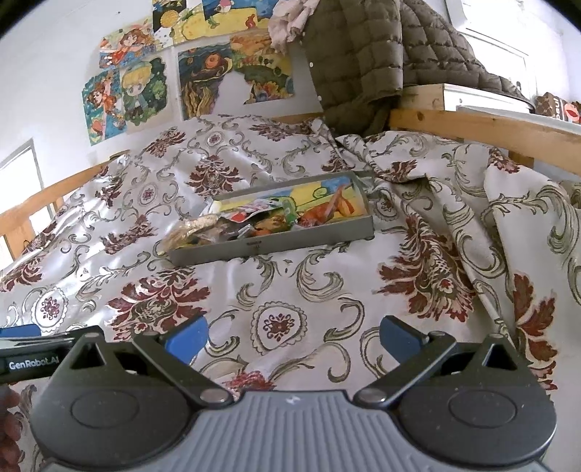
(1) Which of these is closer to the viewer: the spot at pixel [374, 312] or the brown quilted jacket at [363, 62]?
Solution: The spot at pixel [374, 312].
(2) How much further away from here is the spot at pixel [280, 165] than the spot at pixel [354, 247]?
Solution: 33.1 cm.
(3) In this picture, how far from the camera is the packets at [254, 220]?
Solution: 49.9 cm.
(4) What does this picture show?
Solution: A gripper with blue-tipped fingers faces a patterned cloth with a gray tray of colorful packets on it, with a dark quilted item and colorful pictures on the wall behind.
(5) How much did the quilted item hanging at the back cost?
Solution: Can't tell from the photo
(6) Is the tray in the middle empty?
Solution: No, it has several items in it.
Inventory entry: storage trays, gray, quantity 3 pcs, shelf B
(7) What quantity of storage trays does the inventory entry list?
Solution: 3 pcs
